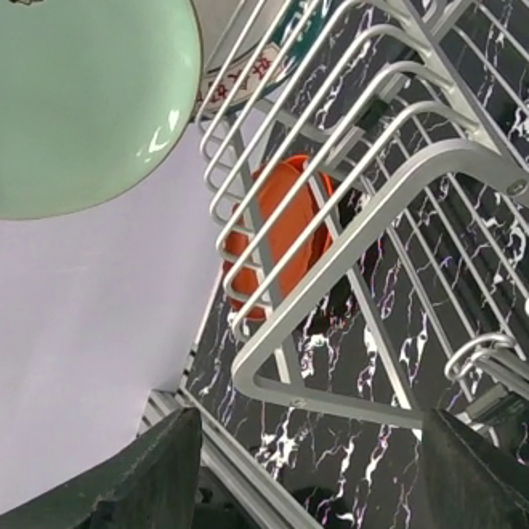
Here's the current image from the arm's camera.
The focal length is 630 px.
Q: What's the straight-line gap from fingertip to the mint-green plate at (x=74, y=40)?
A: Around 11.8 inches to the mint-green plate.
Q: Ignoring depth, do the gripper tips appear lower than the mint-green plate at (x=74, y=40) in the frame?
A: Yes.
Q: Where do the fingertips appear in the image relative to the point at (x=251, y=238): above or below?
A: The fingertips appear below the point at (x=251, y=238) in the image.
